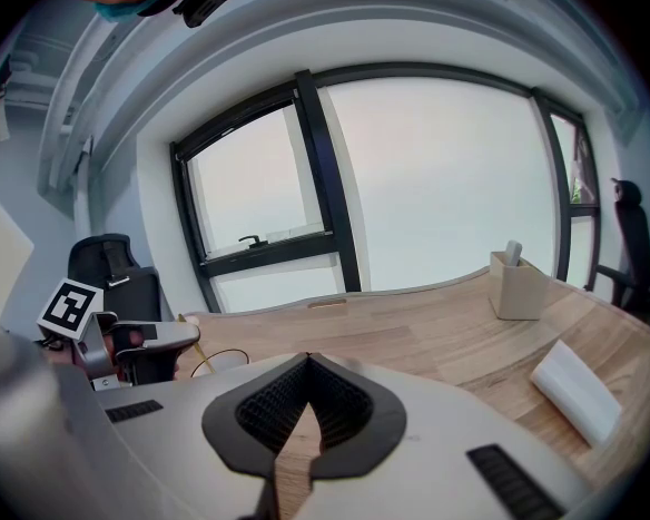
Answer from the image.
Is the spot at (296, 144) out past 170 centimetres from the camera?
No.
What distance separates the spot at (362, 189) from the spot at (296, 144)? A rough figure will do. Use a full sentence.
The distance of the spot at (362, 189) from the spot at (296, 144) is about 39 centimetres.
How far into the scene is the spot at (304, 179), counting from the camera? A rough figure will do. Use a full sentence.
The depth of the spot at (304, 179) is 77 centimetres.
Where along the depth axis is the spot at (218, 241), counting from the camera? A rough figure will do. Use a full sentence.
The range from the camera to the spot at (218, 241) is 89 centimetres.
